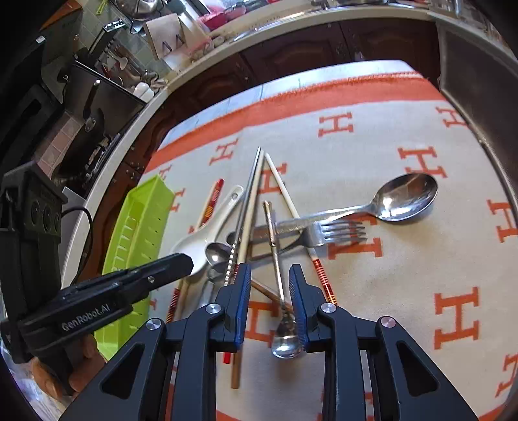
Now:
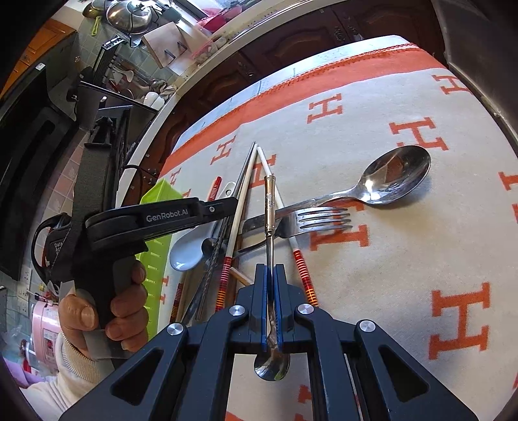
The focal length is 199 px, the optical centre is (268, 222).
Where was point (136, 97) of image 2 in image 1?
[125, 86]
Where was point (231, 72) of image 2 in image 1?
[227, 73]
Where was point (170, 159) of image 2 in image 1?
[157, 155]
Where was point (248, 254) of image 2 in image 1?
[261, 261]
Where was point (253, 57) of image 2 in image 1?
[251, 60]
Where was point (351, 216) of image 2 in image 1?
[365, 229]
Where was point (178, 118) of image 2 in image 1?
[166, 113]
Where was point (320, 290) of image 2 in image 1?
[340, 296]
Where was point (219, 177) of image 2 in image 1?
[221, 179]
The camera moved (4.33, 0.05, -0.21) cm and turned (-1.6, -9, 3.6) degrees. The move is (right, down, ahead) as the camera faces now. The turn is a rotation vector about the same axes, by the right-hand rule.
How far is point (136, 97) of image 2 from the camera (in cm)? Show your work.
Same point in image 1: (125, 86)
Lens distortion: too large to triangulate
Depth ≈ 76.0 cm
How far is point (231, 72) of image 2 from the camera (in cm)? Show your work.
Same point in image 1: (227, 73)
Lens distortion: too large to triangulate
Depth ≈ 59.8 cm
